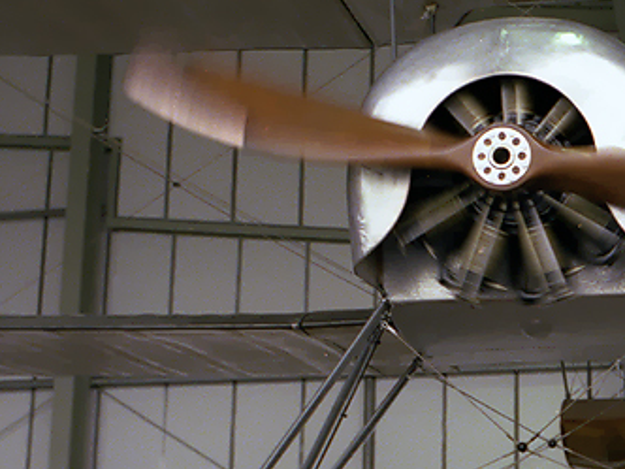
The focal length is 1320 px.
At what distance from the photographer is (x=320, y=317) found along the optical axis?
6537 millimetres

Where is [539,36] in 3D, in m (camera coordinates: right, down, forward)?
(0.88, -0.76, 5.09)

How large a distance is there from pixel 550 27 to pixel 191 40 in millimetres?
2798

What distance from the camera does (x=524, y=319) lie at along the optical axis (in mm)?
5405

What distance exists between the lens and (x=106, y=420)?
54.8 feet

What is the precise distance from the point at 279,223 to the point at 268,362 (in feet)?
30.9

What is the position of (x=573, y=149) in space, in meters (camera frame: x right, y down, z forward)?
(0.97, -0.32, 4.86)

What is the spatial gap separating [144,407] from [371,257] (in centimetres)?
1172

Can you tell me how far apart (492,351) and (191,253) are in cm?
1119

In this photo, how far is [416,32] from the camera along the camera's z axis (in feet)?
23.8

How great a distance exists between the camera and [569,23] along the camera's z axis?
5277mm

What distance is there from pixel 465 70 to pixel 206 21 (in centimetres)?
247

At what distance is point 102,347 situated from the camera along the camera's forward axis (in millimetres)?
7062

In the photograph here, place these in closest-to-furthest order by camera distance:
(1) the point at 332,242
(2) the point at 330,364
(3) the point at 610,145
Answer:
(3) the point at 610,145 < (2) the point at 330,364 < (1) the point at 332,242

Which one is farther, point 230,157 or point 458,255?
point 230,157

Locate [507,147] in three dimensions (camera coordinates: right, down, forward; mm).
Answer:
(709, -317, 4798)

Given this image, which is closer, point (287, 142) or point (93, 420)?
point (287, 142)

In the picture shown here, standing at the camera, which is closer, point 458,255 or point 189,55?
point 458,255

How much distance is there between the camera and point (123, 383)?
16.8 meters

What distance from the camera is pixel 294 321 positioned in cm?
657

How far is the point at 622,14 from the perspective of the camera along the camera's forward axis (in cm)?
1351

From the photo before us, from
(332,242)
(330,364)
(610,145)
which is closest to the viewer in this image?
(610,145)

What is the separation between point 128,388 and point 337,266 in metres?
3.05
